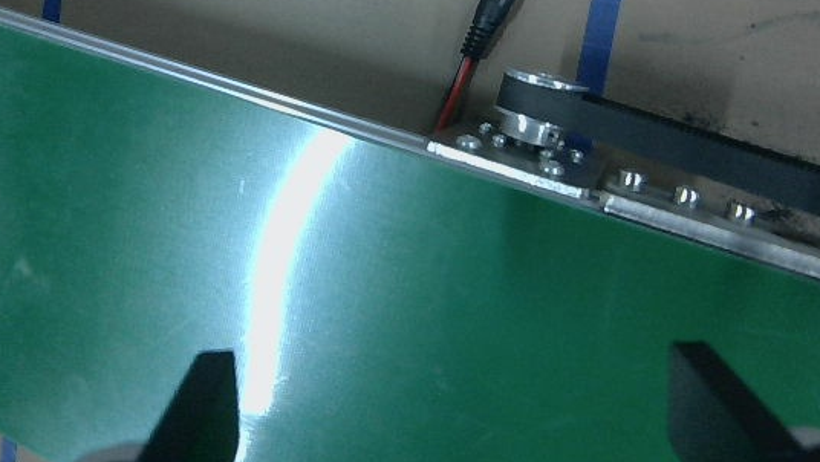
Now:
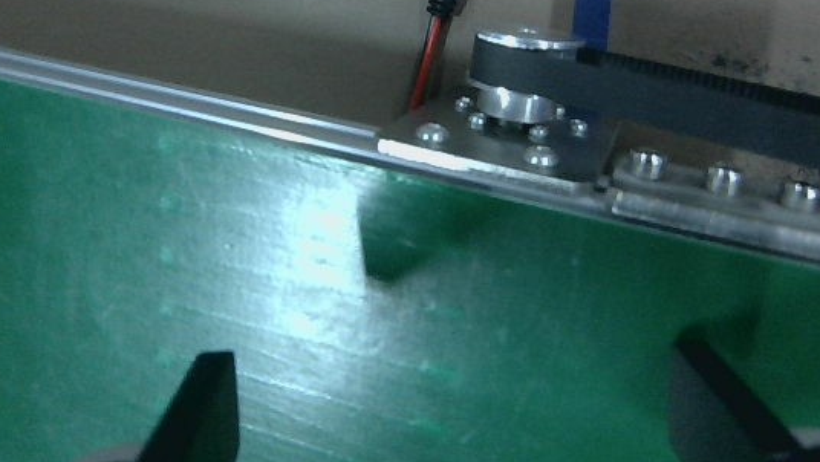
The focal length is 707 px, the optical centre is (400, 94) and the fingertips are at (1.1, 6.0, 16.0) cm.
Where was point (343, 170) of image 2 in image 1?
[398, 162]
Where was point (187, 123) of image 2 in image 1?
[267, 112]
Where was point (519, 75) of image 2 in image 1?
[537, 106]
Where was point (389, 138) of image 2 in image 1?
[437, 142]
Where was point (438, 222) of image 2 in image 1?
[468, 208]
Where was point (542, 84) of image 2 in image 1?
[554, 115]
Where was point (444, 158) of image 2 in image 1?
[478, 160]
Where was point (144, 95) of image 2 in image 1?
[229, 87]
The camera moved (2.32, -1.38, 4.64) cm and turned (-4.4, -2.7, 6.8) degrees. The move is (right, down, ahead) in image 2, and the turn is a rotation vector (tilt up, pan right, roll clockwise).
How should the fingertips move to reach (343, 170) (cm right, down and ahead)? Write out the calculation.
Match in image 1: (398, 162)
Lens distortion: small
Without the rotation = (398, 162) rotated by (4.4, 2.7, -6.8) degrees = (436, 105)
Parallax in x = 436 - 343 = 93 px
Pixels from centre = 436 - 400 = 36 px
Depth = (focal length * move right - pixels from centre * move ahead) / parallax = (707 * 2.32 - 36 * 4.64) / 93 = (1640.24 - 167.04) / 93 = 1473.2 / 93 = 15.8 cm
Right of the camera = (x - centre x) * depth / focal length = (343 - 400) * 15.8 / 707 = -1.3 cm
Down from the camera = (y - centre y) * depth / focal length = (170 - 94) * 15.8 / 707 = 1.7 cm
Offset = (right, down, depth) - fingertips = (-1.3, 1.7, 15.8) - (1.1, 6.0, 16.0) = (-2.4, -4.3, -0.2) cm
If I closed now, would that point be between the fingertips? no
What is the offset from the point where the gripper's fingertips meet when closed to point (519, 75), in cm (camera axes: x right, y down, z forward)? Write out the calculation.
Match in image 1: (537, 106)
Lens distortion: small
Without the rotation = (537, 106) rotated by (4.4, 2.7, -6.8) degrees = (569, 33)
Parallax in x = 569 - 519 = 50 px
Pixels from centre = 569 - 400 = 169 px
Depth = (focal length * move right - pixels from centre * move ahead) / parallax = (707 * 2.32 - 169 * 4.64) / 50 = (1640.24 - 784.16) / 50 = 856.08 / 50 = 17.1 cm
Right of the camera = (x - centre x) * depth / focal length = (519 - 400) * 17.1 / 707 = 2.9 cm
Down from the camera = (y - centre y) * depth / focal length = (75 - 94) * 17.1 / 707 = -0.5 cm
Offset = (right, down, depth) - fingertips = (2.9, -0.5, 17.1) - (1.1, 6.0, 16.0) = (1.8, -6.5, 1.1) cm
If I closed now, would that point be between the fingertips? no
